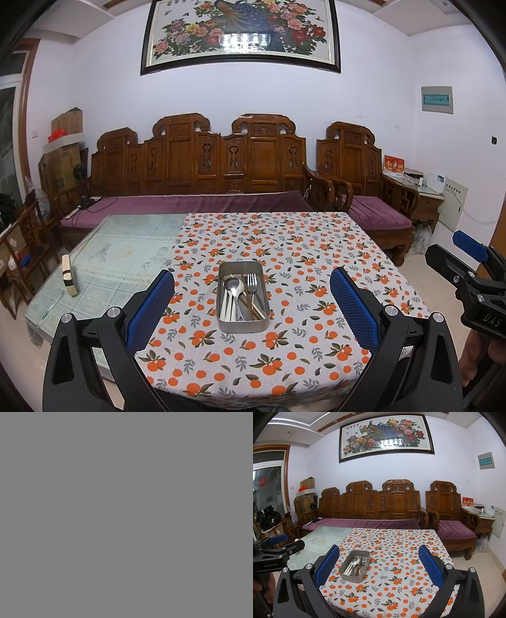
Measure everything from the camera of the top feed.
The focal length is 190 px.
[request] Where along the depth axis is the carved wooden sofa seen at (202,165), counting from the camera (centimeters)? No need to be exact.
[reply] It's 153 centimeters away.
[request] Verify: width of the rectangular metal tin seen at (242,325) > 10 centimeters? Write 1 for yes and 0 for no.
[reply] 1
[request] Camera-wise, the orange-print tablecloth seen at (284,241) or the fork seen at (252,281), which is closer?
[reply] the fork
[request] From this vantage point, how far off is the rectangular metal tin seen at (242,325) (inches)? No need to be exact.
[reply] The camera is 15 inches from the rectangular metal tin seen at (242,325).
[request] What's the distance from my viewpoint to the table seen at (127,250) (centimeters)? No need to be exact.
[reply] Around 66 centimeters.
